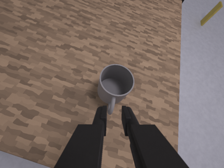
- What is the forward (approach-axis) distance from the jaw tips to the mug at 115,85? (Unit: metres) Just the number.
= 0.178
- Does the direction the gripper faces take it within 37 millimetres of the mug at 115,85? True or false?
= true
